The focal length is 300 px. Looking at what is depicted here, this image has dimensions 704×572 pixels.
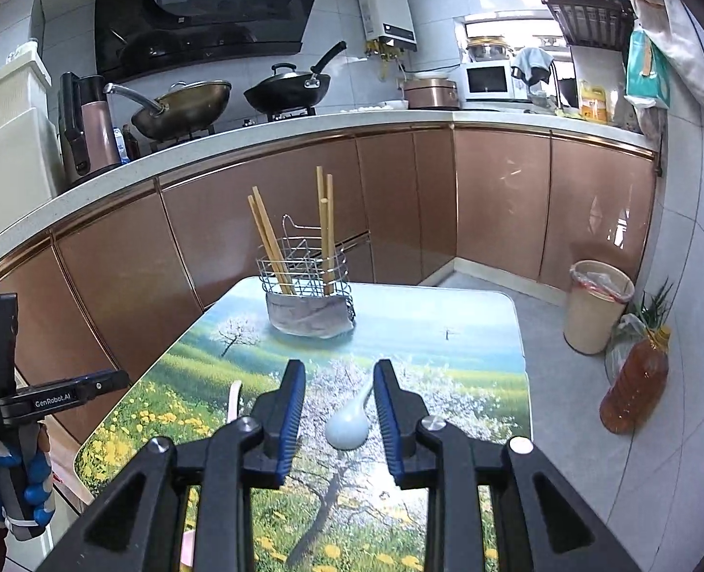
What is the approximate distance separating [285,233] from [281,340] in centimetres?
34.5

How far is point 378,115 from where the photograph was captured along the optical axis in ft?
2.619

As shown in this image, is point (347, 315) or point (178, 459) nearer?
point (178, 459)

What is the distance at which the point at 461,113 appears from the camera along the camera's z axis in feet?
3.371

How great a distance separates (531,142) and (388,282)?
783 mm

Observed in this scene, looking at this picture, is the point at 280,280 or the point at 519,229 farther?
the point at 519,229

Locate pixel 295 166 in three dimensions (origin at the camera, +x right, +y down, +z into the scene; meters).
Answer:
(-0.137, -0.297, 0.686)

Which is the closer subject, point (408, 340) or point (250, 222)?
point (408, 340)

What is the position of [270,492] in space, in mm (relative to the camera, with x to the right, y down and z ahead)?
(-82, 213, 244)

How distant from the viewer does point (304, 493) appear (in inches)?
9.62

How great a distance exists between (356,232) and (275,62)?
2.948 ft

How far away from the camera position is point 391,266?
106.7 centimetres

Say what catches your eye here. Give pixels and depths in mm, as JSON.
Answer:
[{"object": "pale blue spoon", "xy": [350, 423], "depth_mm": 307}]

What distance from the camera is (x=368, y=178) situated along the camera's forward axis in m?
0.864

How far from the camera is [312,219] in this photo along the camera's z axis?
0.772 m

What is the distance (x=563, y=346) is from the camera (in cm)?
89.7

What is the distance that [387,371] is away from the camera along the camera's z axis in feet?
0.361

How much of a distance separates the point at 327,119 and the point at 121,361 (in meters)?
0.781
